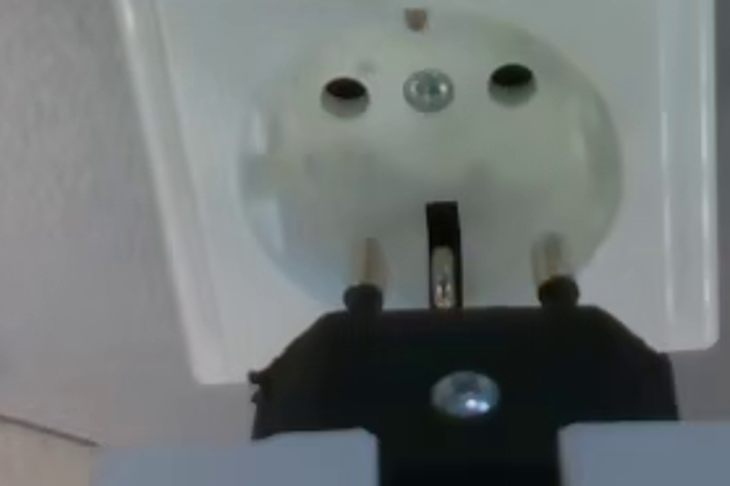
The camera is 18.4 cm above the tabletop.
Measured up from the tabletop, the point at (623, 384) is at 9.7 cm.
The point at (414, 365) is 9.4 cm above the tabletop.
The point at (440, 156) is 3.2 cm above the tabletop.
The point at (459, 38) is 3.2 cm above the tabletop.
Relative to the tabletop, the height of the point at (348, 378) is 9.5 cm.
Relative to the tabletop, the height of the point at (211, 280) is 4.7 cm.
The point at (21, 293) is 0.0 cm above the tabletop.
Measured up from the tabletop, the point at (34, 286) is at 0.0 cm.
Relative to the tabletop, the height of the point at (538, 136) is 3.5 cm.
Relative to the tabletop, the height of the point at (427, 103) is 3.1 cm.
